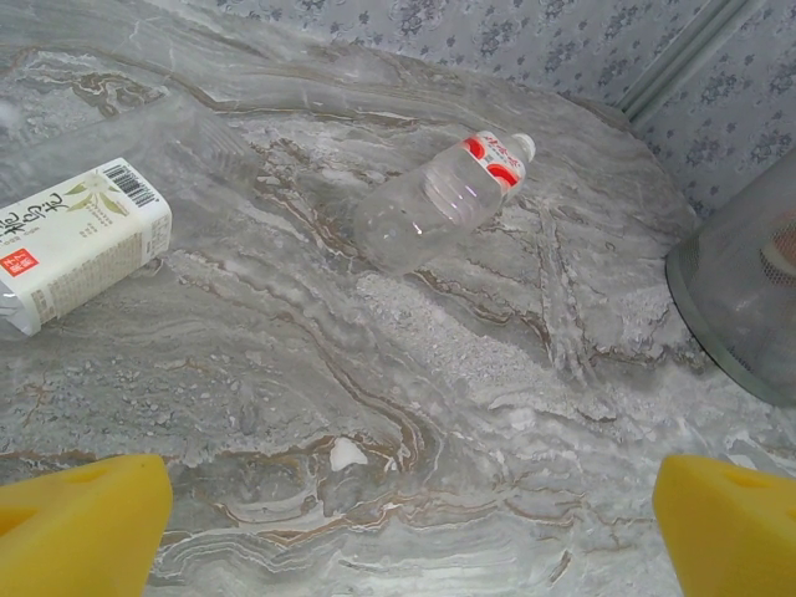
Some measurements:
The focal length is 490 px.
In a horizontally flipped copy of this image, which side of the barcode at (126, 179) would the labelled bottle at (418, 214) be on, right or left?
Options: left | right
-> left
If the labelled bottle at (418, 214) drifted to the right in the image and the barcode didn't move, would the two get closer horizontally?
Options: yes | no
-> no
